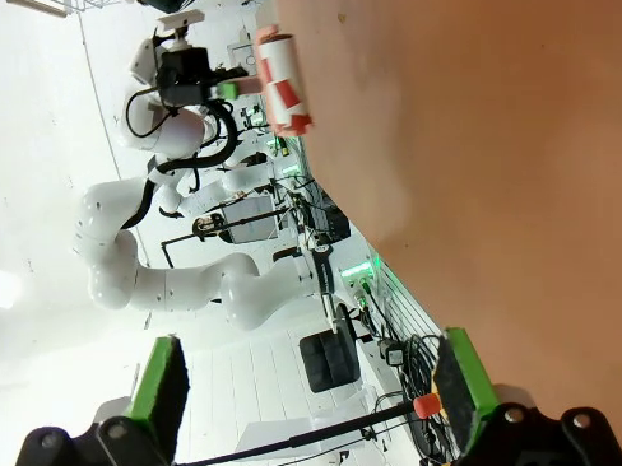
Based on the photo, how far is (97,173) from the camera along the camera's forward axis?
152.35 inches

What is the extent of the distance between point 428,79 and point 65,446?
0.413 meters

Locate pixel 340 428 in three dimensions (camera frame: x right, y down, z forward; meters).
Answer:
(0.058, 0.388, 0.857)

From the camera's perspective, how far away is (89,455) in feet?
0.347

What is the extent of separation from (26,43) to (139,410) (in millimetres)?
4272

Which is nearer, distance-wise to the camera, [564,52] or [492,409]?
[492,409]

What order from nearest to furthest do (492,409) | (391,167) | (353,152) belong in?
(492,409)
(391,167)
(353,152)

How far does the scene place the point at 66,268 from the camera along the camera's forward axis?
13.528 ft

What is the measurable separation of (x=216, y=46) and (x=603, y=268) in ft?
12.786

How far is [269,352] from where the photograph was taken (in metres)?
3.620

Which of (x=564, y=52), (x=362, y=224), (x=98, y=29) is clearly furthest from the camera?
(x=98, y=29)

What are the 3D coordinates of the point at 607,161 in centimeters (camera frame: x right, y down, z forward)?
(16.3, -3.9, 21.5)

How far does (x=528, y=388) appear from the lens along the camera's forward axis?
0.359 meters

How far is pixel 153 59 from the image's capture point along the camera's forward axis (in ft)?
2.187

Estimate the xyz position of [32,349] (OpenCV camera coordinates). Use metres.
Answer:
(-2.757, 1.159, 3.890)

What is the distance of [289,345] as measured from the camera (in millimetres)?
3636

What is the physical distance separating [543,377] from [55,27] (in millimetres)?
4192

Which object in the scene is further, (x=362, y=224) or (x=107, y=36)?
(x=107, y=36)

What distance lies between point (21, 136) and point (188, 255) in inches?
77.73

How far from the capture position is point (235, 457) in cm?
86.1

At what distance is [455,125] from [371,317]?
3.115 ft

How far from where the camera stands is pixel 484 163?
14.00 inches

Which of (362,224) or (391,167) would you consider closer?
(391,167)
